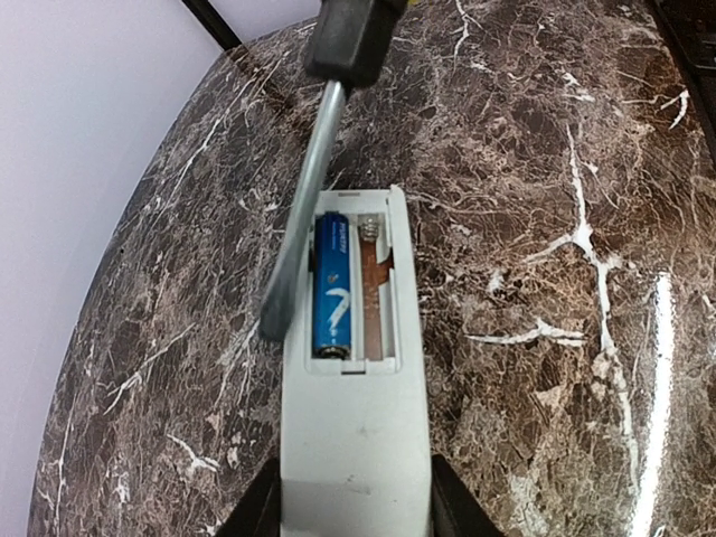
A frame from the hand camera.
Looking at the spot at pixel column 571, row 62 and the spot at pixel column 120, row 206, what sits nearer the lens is the spot at pixel column 571, row 62.
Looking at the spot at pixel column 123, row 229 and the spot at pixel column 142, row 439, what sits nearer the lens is the spot at pixel column 142, row 439.
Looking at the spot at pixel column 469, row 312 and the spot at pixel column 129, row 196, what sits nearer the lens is the spot at pixel column 469, row 312.
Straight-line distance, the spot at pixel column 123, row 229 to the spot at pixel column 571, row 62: 0.59 m.
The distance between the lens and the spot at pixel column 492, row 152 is 0.27 m.
